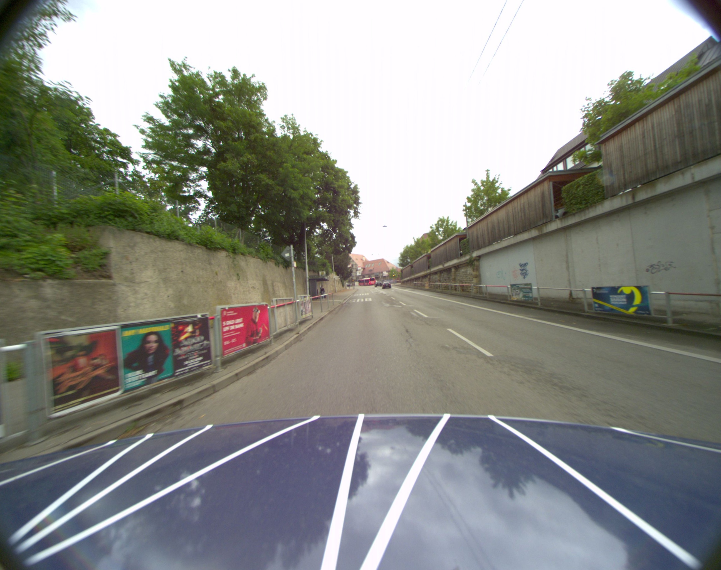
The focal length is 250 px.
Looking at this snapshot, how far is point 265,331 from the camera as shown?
6136 mm

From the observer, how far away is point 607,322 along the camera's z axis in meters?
8.46

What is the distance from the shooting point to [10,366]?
7.91 ft

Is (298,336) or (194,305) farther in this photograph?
(194,305)

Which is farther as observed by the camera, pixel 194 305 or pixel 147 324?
pixel 194 305

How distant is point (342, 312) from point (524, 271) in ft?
38.0

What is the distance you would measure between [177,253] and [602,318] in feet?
49.8

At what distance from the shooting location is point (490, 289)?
67.0ft

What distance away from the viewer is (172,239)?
28.6 feet

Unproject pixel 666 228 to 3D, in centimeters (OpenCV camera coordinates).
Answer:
(986, -191, 819)

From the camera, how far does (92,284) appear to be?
6062 millimetres

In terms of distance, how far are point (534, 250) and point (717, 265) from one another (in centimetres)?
768

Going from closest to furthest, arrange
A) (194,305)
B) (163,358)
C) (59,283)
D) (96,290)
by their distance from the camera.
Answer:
(163,358)
(59,283)
(96,290)
(194,305)

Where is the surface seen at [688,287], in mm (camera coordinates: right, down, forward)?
(10030, 3, 7770)

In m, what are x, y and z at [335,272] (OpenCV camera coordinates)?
(-6.31, -3.72, 61.53)

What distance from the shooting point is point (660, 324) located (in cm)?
756

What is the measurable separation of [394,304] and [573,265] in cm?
1018

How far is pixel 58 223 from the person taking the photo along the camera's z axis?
21.5ft

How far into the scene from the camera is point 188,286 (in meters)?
9.22

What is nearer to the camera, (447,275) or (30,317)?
(30,317)

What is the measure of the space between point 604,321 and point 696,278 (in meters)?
2.50

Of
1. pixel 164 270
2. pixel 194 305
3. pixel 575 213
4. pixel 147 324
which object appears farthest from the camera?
pixel 575 213

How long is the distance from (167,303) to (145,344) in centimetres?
575
